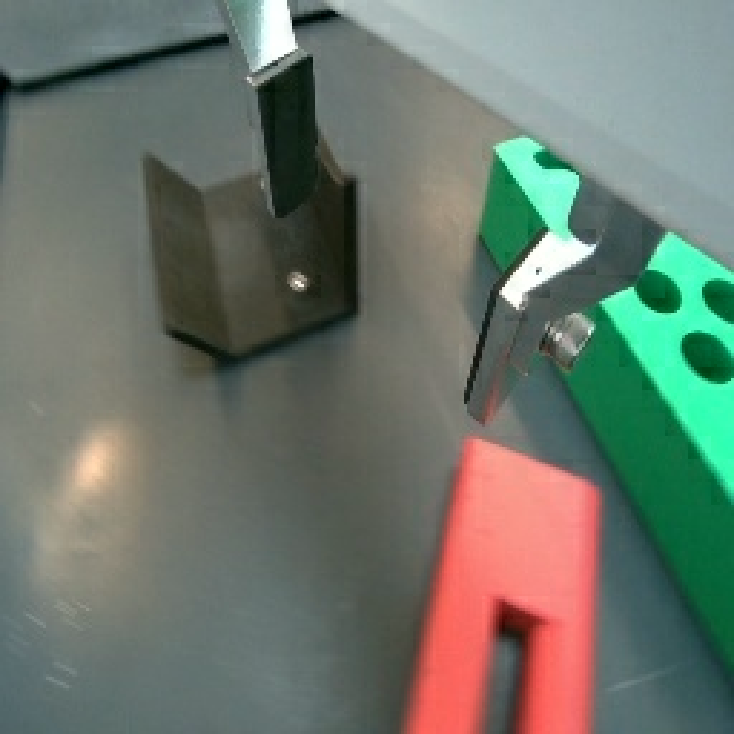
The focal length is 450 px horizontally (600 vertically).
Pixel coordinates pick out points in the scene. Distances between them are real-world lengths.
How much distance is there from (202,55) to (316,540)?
367 mm

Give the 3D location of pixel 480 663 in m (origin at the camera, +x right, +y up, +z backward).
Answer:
(0.045, -0.083, -0.166)

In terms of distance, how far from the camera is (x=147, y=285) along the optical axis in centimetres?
28.6

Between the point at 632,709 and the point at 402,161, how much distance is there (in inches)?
11.16

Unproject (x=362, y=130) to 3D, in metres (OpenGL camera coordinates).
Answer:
(0.003, 0.143, -0.358)

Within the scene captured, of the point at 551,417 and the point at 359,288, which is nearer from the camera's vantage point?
the point at 551,417

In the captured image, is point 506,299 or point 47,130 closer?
point 506,299

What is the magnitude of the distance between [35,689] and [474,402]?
0.20 m

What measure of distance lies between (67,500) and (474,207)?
28.0cm

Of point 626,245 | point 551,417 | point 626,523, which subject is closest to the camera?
point 626,245

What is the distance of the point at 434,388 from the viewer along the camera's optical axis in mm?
248

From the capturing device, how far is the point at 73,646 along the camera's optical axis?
0.630 feet

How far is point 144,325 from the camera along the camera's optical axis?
0.27m

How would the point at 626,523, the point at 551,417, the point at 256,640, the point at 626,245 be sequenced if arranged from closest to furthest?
the point at 626,245 → the point at 256,640 → the point at 626,523 → the point at 551,417

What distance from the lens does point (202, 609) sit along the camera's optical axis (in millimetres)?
198

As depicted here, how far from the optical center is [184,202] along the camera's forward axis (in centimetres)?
29.2

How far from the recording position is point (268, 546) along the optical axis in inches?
8.28

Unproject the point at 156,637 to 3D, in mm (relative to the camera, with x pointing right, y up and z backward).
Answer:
(-88, -89, -193)

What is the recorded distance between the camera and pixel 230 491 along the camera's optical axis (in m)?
0.22

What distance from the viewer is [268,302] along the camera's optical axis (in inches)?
10.58

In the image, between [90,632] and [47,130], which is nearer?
[90,632]

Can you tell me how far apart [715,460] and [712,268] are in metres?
0.09

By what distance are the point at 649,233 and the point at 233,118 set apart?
35.0cm
